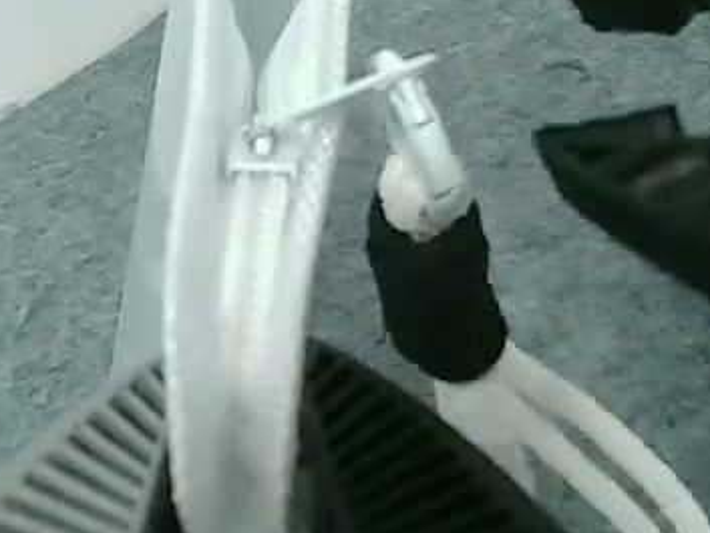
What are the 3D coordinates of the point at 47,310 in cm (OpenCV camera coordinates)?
(-11.1, 1.6, 32.6)

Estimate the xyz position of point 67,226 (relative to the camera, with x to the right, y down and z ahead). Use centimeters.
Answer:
(-11.3, -1.6, 35.2)

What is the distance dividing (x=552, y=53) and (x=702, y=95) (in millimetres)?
59

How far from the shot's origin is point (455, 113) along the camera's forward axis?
1.115ft

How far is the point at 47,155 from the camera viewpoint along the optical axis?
1.261 ft

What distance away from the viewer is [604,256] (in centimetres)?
28.5

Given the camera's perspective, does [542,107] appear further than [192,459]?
Yes

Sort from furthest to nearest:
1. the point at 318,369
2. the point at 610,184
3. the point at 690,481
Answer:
the point at 690,481
the point at 318,369
the point at 610,184

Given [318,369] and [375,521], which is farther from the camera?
[318,369]

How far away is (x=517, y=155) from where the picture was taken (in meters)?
0.32

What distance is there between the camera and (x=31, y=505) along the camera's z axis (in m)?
0.10

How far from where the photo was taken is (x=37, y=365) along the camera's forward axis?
0.31 meters

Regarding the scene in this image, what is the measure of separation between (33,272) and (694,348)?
23.2 cm

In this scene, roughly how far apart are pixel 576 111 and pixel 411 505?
0.834ft

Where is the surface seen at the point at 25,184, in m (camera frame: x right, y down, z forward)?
(-0.139, -0.035, 0.376)

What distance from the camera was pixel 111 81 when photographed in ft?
1.34

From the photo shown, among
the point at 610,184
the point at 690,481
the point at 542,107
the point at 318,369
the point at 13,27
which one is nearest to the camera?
the point at 610,184

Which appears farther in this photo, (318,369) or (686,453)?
(686,453)

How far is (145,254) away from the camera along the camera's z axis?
13.16 inches

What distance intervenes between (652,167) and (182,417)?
2.26 inches

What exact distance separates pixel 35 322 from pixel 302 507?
24.0 cm

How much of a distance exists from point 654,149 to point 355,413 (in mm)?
47

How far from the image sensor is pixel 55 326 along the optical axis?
320 mm
